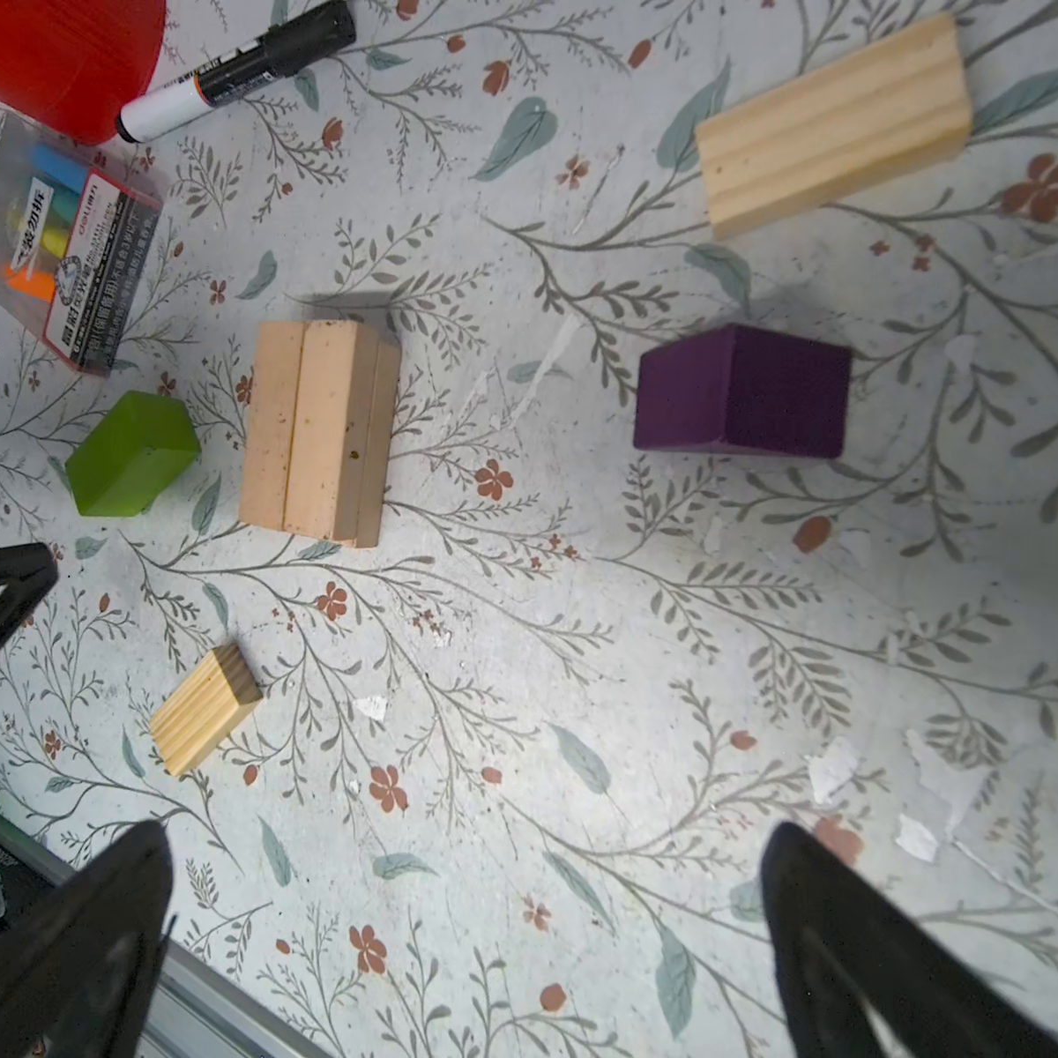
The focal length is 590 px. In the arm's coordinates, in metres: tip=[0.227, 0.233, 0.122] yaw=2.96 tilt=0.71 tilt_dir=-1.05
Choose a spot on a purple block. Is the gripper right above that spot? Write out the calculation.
Purple block: pixel (741, 387)
Where the gripper would land: (631, 699)
Gap right in the image ≈ 0.037 m
Gap up in the image ≈ 0.085 m
Image right, in the arm's axes = (cos(yaw), sin(yaw)) = (cos(2.96), sin(2.96)) = (-0.984, 0.181)
Image up, in the arm's axes = (-sin(yaw), cos(yaw)) = (-0.181, -0.984)
Move = gap right * image right + gap up * image up = 0.037 * (-0.984, 0.181) + 0.085 * (-0.181, -0.984) = (-0.052, -0.077) m
Target = tip + move = (0.227, 0.233) + (-0.052, -0.077) = (0.175, 0.156) m
Length of the move = sqrt((-0.052)^2 + (-0.077)^2) = 0.093 m
Lined up (within 0.02 m)? 0.093 >= 0.02, so no
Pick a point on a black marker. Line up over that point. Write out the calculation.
Black marker: pixel (307, 38)
Where the gripper would land: (631, 699)
Gap right in the image ≈ -0.122 m
Gap up in the image ≈ 0.244 m
Image right, in the arm's axes = (cos(yaw), sin(yaw)) = (cos(2.96), sin(2.96)) = (-0.984, 0.181)
Image up, in the arm's axes = (-sin(yaw), cos(yaw)) = (-0.181, -0.984)
Move = gap right * image right + gap up * image up = -0.122 * (-0.984, 0.181) + 0.244 * (-0.181, -0.984) = (0.076, -0.262) m
Target = tip + move = (0.227, 0.233) + (0.076, -0.262) = (0.303, -0.029) m
Length of the move = sqrt(0.076^2 + (-0.262)^2) = 0.273 m
Lined up already (within 0.02 m)? 0.273 >= 0.02, so no
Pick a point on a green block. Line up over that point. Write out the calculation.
Green block: pixel (137, 450)
Where the gripper would land: (631, 699)
Gap right in the image ≈ -0.213 m
Gap up in the image ≈ 0.089 m
Image right, in the arm's axes = (cos(yaw), sin(yaw)) = (cos(2.96), sin(2.96)) = (-0.984, 0.181)
Image up, in the arm's axes = (-sin(yaw), cos(yaw)) = (-0.181, -0.984)
Move = gap right * image right + gap up * image up = -0.213 * (-0.984, 0.181) + 0.089 * (-0.181, -0.984) = (0.193, -0.126) m
Target = tip + move = (0.227, 0.233) + (0.193, -0.126) = (0.420, 0.107) m
Length of the move = sqrt(0.193^2 + (-0.126)^2) = 0.230 m
Lined up already (within 0.02 m)? 0.230 >= 0.02, so no
